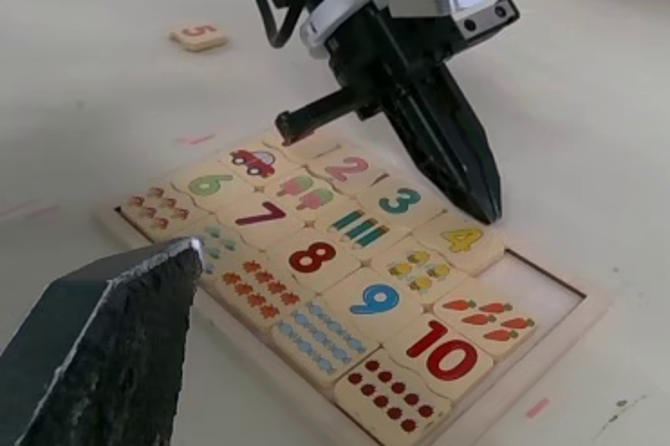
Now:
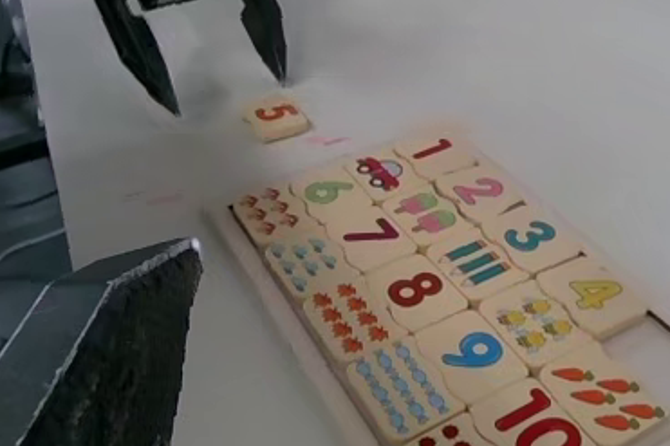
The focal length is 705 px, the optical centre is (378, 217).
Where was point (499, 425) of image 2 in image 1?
[410, 353]
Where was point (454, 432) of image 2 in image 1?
[375, 365]
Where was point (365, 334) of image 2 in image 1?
[279, 301]
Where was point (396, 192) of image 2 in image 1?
[274, 177]
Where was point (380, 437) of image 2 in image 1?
[313, 381]
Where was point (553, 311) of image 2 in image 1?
[432, 258]
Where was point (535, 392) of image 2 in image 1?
[432, 323]
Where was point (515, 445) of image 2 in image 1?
[426, 366]
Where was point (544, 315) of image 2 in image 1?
[426, 262]
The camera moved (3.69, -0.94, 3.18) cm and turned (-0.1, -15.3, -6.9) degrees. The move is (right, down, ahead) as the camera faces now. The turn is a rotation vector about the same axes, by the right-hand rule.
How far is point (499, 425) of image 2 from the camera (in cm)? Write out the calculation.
In image 1: (410, 353)
Lens distortion: small
Without the rotation = (410, 353) rotated by (0.1, 15.3, 6.9) degrees = (587, 373)
Shift in x = 587 − 499 = 88 px
Pixels from centre = 587 − 378 = 209 px
Depth = (focal length × move right − pixels from centre × move ahead) / shift = (705 × 3.69 − 209 × 3.18) / 88 = (2601.45 − 664.62) / 88 = 1936.83 / 88 = 22.0 cm
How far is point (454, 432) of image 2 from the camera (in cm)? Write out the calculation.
In image 1: (375, 365)
Lens distortion: small
Without the rotation = (375, 365) rotated by (0.1, 15.3, 6.9) degrees = (548, 379)
Shift in x = 548 − 454 = 94 px
Pixels from centre = 548 − 378 = 170 px
Depth = (focal length × move right − pixels from centre × move ahead) / shift = (705 × 3.69 − 170 × 3.18) / 94 = (2601.45 − 540.6) / 94 = 2060.85 / 94 = 21.9 cm
